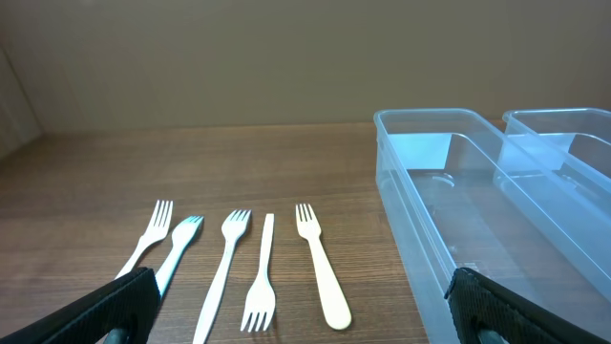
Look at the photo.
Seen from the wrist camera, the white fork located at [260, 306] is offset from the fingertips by 4.1 centimetres left.
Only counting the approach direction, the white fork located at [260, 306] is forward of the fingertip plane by 12.5 centimetres.
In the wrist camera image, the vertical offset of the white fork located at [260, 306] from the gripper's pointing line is 15.6 centimetres down.
